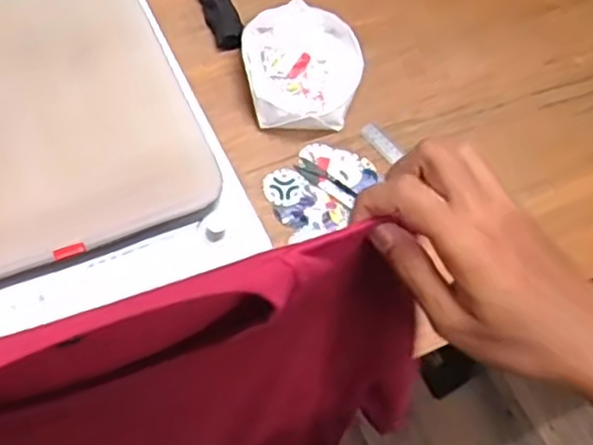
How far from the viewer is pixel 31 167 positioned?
0.757m

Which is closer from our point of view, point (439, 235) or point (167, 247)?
point (439, 235)

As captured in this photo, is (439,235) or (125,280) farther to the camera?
(125,280)

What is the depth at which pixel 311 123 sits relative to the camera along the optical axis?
924 millimetres

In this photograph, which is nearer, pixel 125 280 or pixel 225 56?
pixel 125 280

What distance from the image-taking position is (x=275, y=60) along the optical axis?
38.75 inches

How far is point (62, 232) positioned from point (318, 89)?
1.382ft

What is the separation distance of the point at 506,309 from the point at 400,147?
2.041ft

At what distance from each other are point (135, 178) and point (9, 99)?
0.169m

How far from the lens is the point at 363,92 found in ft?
3.214

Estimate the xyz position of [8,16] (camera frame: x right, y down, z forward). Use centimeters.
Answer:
(-32.9, -23.4, 75.5)

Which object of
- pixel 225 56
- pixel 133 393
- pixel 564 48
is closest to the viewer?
pixel 133 393

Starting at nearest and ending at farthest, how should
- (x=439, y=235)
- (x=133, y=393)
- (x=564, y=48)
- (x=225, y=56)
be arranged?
(x=439, y=235) → (x=133, y=393) → (x=225, y=56) → (x=564, y=48)

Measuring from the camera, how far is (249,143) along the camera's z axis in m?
0.931

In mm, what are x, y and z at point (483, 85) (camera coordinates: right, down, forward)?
(268, -199, 1053)

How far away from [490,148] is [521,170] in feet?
0.171

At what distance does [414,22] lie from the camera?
1086 millimetres

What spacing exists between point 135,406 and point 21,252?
21.4 centimetres

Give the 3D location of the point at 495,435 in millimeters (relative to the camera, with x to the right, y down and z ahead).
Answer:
(449, 490, 1615)

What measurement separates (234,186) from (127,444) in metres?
0.312

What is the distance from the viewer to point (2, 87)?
0.755 metres

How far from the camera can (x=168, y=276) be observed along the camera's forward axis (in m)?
0.736

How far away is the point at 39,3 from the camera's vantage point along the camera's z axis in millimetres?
764
